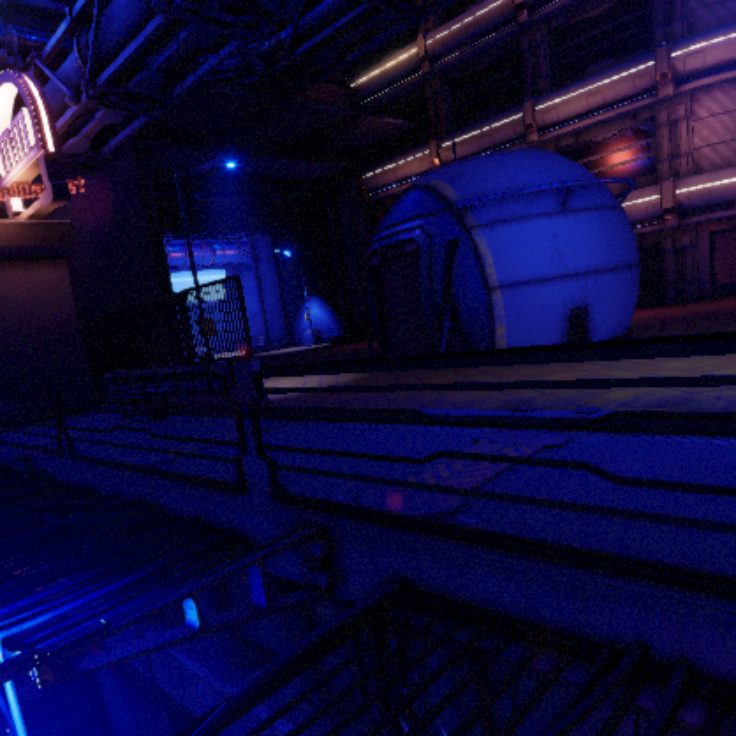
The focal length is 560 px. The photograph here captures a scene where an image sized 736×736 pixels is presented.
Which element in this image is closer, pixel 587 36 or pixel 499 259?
pixel 499 259

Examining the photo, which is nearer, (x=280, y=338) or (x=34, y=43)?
(x=34, y=43)

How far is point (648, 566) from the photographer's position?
10.1 feet

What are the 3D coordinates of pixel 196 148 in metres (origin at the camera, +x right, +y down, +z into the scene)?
(-7.45, -9.23, 24.27)

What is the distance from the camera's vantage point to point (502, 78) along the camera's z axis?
27905mm

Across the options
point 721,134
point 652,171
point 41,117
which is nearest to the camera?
point 41,117

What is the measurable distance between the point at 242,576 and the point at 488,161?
1245 centimetres

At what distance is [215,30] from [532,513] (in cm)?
1337

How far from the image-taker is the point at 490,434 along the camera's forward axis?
7.17 meters

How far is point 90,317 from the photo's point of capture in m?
20.3

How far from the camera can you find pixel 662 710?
2.53 meters

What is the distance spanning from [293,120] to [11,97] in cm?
1161

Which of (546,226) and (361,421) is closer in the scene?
(361,421)

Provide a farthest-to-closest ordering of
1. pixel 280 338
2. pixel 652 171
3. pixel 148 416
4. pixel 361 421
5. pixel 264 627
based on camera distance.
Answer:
pixel 280 338 > pixel 652 171 > pixel 148 416 > pixel 361 421 > pixel 264 627

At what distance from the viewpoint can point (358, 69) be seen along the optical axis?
32.4m

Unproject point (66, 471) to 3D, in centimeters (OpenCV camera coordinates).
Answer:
(-486, 167, 845)

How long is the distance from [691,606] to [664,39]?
26019mm

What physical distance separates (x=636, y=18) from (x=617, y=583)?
2710cm

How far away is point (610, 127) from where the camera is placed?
25.2 meters

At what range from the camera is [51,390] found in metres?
16.4

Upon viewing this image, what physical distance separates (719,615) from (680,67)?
24.9 metres

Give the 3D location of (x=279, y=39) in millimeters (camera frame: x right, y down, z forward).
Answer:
(-3321, -11590, 20979)

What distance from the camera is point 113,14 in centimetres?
1384
